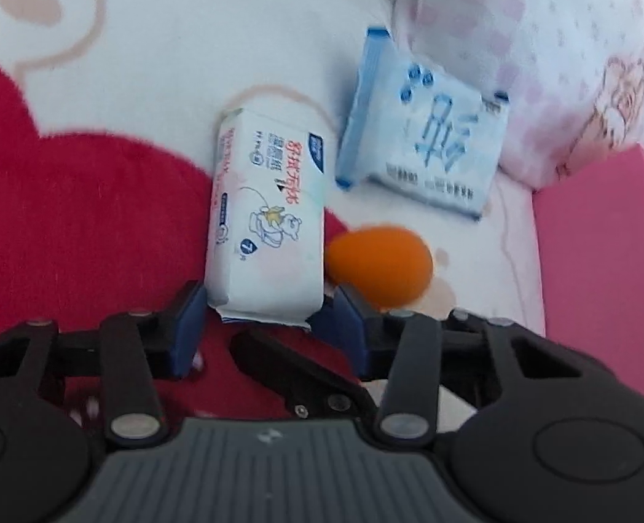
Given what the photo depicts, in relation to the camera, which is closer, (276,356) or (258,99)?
(276,356)

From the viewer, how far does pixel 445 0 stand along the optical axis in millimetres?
261

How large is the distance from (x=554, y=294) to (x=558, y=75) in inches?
6.30

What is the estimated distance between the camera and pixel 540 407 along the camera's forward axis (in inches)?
2.66

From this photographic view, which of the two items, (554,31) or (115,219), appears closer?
(115,219)

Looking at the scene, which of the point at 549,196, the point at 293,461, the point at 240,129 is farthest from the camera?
the point at 549,196

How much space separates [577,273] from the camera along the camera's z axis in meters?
0.31

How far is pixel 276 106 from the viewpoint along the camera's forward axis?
204 mm

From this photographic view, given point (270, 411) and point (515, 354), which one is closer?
point (515, 354)

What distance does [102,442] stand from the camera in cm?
6.1

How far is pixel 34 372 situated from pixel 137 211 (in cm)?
9.1

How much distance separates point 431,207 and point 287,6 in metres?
0.14

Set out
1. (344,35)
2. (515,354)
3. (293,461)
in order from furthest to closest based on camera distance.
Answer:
(344,35) > (515,354) > (293,461)

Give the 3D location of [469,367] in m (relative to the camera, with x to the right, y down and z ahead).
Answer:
(0.034, 0.025, 0.099)

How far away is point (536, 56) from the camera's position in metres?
0.26

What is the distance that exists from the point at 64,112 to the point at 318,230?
10.6 cm

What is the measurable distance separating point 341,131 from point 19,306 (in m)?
0.17

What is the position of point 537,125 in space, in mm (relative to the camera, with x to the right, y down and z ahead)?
(158, -91, 296)

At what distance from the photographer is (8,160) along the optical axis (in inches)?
4.91

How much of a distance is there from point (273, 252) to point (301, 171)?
0.04 meters

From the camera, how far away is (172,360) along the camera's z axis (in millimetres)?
101

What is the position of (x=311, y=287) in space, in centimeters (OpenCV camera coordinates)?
(-0.4, 1.0, 17.0)

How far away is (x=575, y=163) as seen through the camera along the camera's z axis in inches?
13.51
